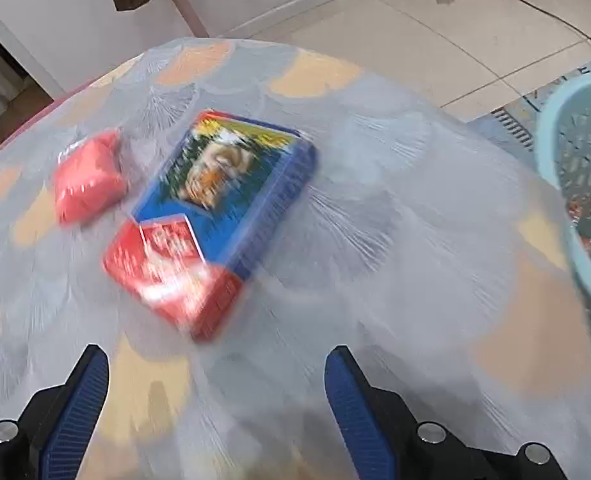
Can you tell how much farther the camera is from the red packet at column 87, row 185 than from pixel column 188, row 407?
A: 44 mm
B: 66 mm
A
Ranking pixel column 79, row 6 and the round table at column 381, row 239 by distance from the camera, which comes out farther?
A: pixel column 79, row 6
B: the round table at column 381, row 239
A
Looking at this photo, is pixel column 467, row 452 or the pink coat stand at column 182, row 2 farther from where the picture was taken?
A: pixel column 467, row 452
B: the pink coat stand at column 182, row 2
B
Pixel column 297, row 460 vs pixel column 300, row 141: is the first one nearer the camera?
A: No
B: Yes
B
